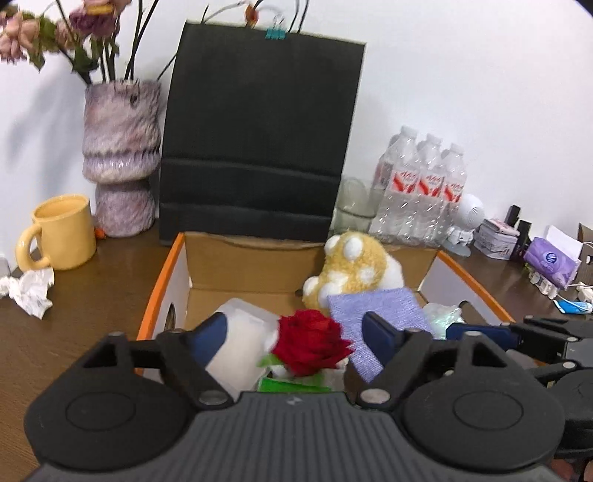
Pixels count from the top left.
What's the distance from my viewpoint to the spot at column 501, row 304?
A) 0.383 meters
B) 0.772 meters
A
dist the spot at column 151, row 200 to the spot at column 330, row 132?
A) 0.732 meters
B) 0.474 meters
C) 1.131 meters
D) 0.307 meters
D
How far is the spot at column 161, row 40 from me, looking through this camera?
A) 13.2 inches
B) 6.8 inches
A
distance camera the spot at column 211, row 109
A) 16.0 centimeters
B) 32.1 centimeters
B
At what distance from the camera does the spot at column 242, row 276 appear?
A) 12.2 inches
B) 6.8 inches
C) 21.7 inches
A
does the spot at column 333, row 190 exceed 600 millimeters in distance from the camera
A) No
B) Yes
A
